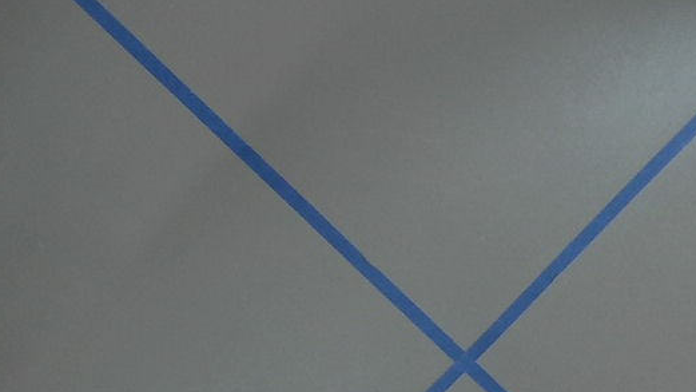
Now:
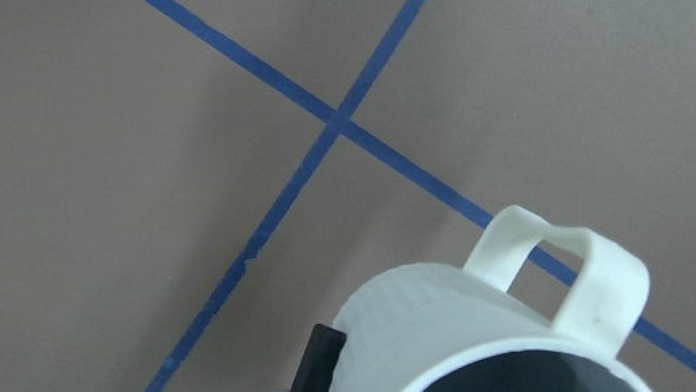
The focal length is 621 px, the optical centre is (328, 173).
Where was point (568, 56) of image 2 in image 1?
[672, 339]
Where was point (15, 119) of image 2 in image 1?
[182, 315]
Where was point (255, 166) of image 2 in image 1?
[386, 389]
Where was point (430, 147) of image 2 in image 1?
out of view
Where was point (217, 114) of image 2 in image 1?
[361, 339]
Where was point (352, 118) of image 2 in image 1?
[477, 361]
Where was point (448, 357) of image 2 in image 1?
out of view
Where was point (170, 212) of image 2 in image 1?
out of view
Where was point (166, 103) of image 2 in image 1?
[318, 323]
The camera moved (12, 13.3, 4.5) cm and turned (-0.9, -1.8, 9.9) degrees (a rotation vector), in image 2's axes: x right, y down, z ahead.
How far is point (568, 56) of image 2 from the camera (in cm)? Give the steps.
In image 1: (672, 339)
Lens distortion: small
With the camera's turn undone = (672, 339) rotated by (0.9, 1.8, -9.9) degrees = (720, 268)
Disparity in y = 268 - 56 = 212 px
Pixels from centre = 268 - 173 = 95 px
Depth = (focal length × move down - pixels from centre × move ahead) / disparity = (621 × 13.3 - 95 × 4.5) / 212 = (8259.3 - 427.5) / 212 = 7831.8 / 212 = 36.9 cm
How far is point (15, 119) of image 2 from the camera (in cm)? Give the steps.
In image 1: (182, 315)
Lens distortion: small
With the camera's turn undone = (182, 315) rotated by (0.9, 1.8, -9.9) degrees = (228, 325)
Disparity in x = 228 - 15 = 213 px
Pixels from centre = 228 - 328 = -100 px
Depth = (focal length × move right - pixels from centre × move ahead) / disparity = (621 × 12 - (-100) × 4.5) / 213 = (7452 - (-450)) / 213 = 7902 / 213 = 37.1 cm
